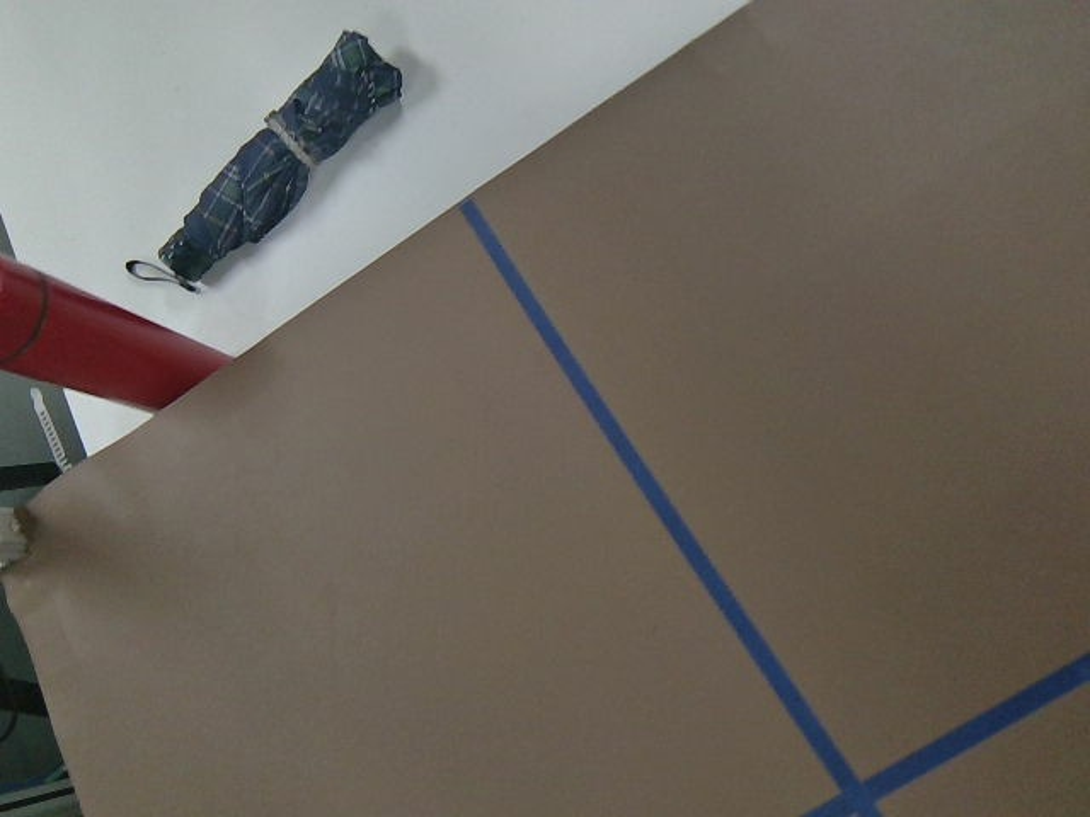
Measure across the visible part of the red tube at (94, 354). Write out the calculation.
Real size ≈ 5.3 cm
Edges: (78, 391), (116, 307)
Size in pixels = sqrt((116 - 78)^2 + (391 - 307)^2) = 92 px
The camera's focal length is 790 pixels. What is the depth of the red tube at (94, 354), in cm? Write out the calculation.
Distance from the camera = focal length * real size / size in pixels = 790 * 5.3 / 92 = 45.5 cm
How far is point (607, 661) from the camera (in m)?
0.410
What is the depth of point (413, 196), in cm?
53.8
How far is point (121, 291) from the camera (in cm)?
58.1
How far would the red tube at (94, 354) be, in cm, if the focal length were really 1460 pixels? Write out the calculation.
Distance from the camera = focal length * real size / size in pixels = 1460 * 5.3 / 92 = 84.1 cm
